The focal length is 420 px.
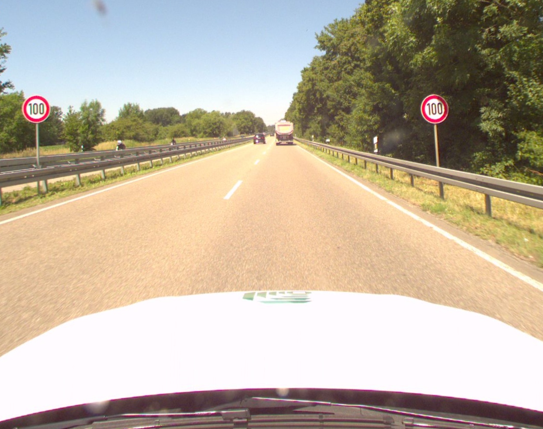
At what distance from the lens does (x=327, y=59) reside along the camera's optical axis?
45.0 meters

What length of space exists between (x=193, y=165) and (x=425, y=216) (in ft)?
51.4

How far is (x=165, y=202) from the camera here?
970cm

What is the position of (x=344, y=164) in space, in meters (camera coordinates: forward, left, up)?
(19.11, -3.29, 2.25)

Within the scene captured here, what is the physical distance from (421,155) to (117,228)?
39.8 feet

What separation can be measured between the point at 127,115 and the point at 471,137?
236ft

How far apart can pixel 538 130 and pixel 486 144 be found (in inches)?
127

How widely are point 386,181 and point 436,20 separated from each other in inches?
181

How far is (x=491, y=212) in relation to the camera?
7484 millimetres

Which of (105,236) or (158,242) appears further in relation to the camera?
(105,236)

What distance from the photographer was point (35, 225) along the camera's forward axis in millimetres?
7511

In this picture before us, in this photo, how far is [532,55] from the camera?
31.1ft

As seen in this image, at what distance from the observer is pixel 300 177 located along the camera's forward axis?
14.8m

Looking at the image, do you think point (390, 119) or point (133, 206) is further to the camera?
point (390, 119)

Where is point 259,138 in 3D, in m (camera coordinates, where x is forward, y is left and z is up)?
(68.63, 1.94, 12.36)

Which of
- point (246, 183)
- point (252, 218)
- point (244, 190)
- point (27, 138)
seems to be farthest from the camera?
point (27, 138)

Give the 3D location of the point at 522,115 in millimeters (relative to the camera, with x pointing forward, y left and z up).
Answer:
(10362, -6300, 2447)

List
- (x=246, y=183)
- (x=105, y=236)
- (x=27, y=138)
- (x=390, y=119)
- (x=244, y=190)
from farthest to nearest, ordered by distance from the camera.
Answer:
(x=27, y=138) → (x=390, y=119) → (x=246, y=183) → (x=244, y=190) → (x=105, y=236)

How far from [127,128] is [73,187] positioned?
209 feet

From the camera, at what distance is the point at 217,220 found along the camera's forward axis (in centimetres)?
767

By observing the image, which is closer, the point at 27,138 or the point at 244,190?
the point at 244,190

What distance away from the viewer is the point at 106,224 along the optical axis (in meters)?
7.50

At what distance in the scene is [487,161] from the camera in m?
11.2
